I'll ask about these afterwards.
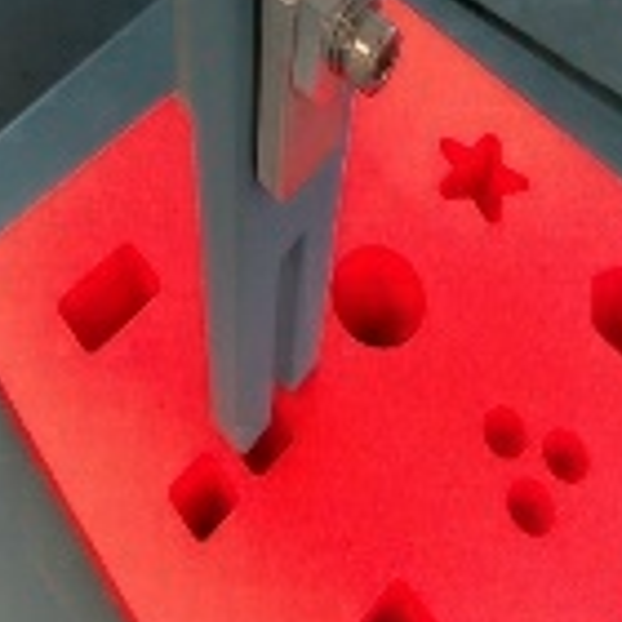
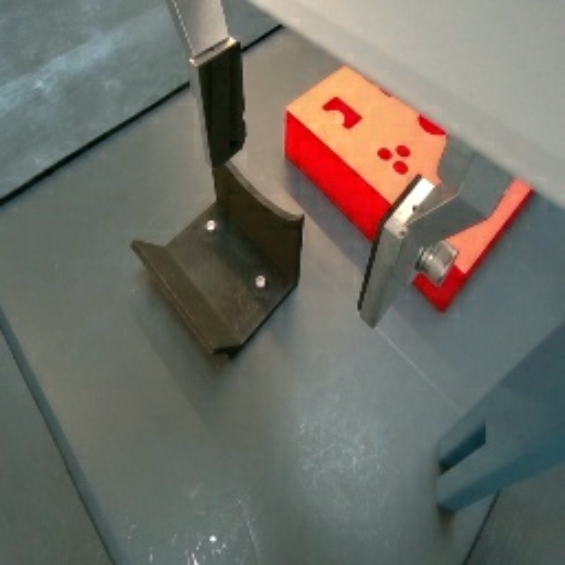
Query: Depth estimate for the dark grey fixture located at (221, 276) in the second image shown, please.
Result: The depth is 33.9 cm.
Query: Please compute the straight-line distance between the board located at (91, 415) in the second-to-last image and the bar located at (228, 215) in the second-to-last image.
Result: It's about 10.7 cm.
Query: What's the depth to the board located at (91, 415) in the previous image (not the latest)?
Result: About 23.5 cm.
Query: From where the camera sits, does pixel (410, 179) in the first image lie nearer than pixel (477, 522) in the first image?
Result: no
